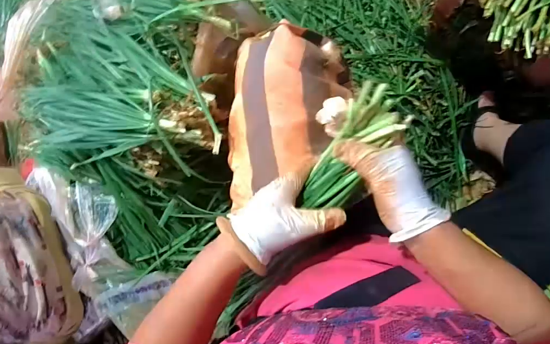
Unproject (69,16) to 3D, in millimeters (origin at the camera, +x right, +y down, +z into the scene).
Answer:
(-432, -299, 540)

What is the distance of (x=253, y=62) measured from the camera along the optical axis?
404mm

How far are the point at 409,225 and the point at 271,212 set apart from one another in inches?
5.22

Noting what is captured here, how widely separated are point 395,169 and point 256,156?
0.176m

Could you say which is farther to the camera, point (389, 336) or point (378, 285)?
point (378, 285)

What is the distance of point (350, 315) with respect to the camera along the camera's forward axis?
25.0cm

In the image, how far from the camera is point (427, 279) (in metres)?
0.312

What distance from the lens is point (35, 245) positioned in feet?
2.048

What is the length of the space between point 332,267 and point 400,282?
0.076m

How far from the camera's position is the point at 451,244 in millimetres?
280

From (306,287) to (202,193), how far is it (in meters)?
0.318

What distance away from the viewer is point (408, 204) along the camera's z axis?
0.943ft

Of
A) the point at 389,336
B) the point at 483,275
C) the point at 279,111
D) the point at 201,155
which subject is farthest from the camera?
the point at 201,155

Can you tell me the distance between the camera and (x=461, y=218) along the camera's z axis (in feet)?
1.333

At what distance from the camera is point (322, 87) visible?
400mm

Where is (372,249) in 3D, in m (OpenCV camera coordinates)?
(0.107, 0.088, 0.356)

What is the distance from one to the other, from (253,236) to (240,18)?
0.370 metres

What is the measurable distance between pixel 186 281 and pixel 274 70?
0.850 feet

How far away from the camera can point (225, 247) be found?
0.318 m

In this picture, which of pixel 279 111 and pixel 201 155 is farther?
pixel 201 155

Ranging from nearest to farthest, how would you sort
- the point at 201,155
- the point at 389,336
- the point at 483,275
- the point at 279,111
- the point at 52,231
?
the point at 389,336 < the point at 483,275 < the point at 279,111 < the point at 201,155 < the point at 52,231

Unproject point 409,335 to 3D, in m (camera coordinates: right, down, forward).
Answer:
(0.096, 0.125, 0.215)
